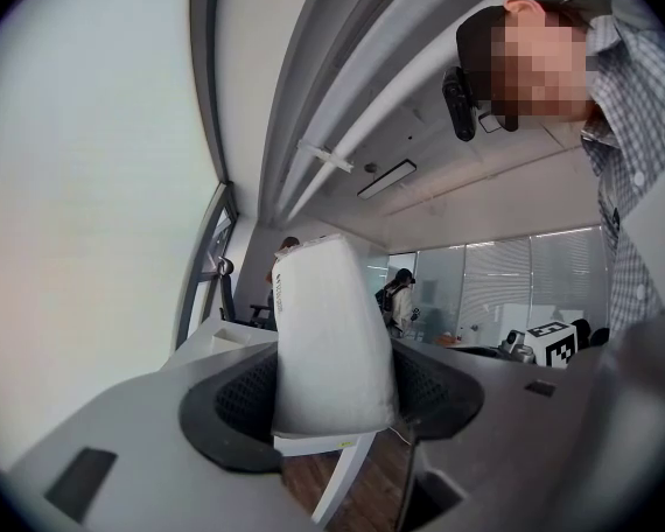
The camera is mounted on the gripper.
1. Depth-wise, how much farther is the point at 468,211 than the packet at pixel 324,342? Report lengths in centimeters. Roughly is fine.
about 258 cm
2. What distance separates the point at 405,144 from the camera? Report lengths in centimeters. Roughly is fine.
about 223 cm
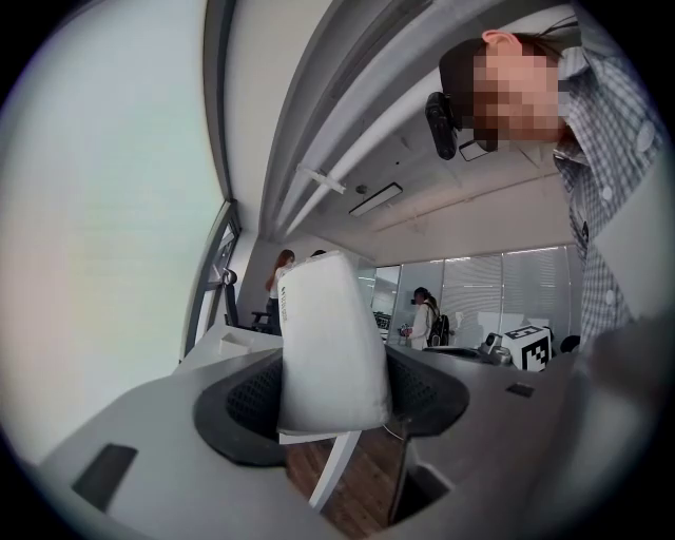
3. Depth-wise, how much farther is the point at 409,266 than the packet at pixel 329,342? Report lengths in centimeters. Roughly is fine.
about 352 cm
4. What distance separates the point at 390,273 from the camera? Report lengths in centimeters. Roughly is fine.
about 409 cm
